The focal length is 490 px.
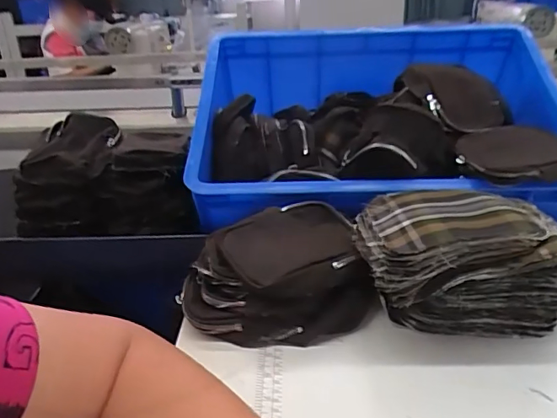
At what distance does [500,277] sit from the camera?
0.409 meters

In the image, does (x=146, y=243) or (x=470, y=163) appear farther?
(x=146, y=243)

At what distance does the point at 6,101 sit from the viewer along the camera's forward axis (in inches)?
44.45

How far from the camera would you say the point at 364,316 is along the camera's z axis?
0.472 metres

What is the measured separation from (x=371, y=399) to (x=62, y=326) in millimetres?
237

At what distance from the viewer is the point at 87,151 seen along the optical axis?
719 mm

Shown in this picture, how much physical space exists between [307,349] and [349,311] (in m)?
0.054

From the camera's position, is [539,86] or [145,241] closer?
[145,241]

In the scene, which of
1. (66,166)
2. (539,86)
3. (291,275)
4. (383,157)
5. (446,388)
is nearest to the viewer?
(446,388)

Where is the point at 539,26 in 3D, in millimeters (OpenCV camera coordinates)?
(1044, -729, 1944)

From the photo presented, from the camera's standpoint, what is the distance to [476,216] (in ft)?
1.486

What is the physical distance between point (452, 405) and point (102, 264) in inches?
19.76

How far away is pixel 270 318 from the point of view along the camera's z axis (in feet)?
1.490

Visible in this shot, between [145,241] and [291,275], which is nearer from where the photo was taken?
[291,275]

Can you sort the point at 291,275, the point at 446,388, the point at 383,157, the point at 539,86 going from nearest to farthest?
the point at 446,388, the point at 291,275, the point at 383,157, the point at 539,86

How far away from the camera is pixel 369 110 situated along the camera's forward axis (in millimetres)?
701

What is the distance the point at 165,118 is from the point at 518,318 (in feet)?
2.534

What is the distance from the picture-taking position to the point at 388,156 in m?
0.600

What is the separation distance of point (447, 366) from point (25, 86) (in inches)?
43.84

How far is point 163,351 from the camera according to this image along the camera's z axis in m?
0.333

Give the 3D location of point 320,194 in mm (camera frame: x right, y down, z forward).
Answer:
(52, -18, 600)

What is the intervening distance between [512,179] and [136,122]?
0.752 meters

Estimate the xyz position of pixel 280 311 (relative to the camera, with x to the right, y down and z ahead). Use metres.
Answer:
(0.002, 0.095, 0.453)
